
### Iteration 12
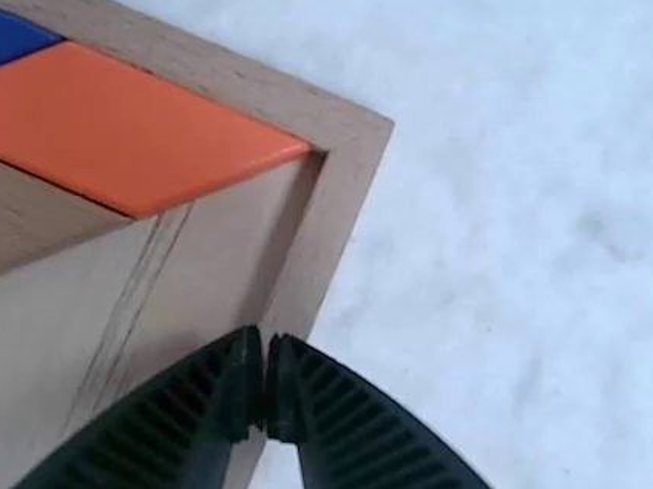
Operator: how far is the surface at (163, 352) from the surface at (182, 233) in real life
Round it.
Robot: Approx. 1 inch
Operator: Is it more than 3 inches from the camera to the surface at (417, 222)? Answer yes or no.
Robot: Yes

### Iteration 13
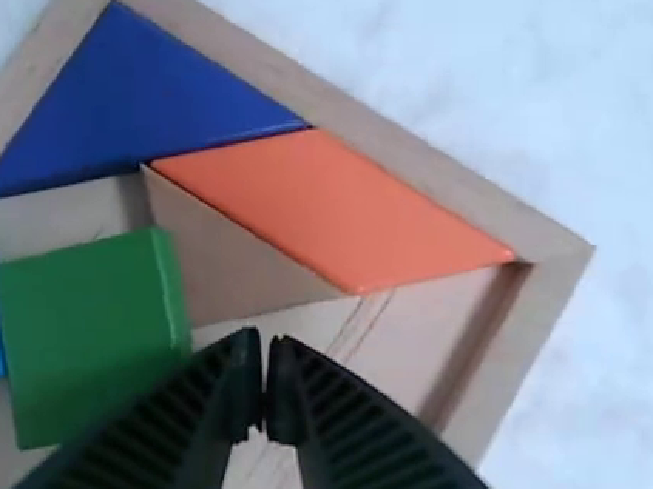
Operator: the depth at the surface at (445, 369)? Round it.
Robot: Approx. 6 inches
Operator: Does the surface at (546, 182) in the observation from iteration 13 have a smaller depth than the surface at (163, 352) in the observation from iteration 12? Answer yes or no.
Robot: No
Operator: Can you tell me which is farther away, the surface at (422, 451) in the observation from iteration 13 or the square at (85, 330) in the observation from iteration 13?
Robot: The square at (85, 330) in the observation from iteration 13
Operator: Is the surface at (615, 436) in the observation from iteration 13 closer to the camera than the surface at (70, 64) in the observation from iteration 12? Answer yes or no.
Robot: No
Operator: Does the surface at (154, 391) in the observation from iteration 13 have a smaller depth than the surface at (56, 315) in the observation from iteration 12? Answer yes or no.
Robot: Yes
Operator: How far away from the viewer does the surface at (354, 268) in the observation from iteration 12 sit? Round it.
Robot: Approx. 5 inches
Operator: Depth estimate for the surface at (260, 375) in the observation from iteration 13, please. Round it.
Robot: Approx. 5 inches
